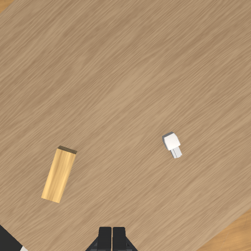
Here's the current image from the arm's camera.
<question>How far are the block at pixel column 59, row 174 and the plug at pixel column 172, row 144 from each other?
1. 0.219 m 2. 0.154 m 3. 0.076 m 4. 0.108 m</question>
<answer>2</answer>
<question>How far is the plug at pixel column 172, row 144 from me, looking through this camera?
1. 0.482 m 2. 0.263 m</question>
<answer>2</answer>
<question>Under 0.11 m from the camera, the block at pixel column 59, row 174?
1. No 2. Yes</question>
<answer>1</answer>
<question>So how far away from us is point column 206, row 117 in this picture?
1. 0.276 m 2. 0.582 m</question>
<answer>1</answer>
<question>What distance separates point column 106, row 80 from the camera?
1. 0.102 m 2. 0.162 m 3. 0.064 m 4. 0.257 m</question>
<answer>4</answer>
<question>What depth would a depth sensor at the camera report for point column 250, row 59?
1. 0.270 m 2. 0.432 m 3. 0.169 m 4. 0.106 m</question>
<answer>1</answer>
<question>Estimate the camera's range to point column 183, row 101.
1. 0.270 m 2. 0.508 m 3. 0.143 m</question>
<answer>1</answer>
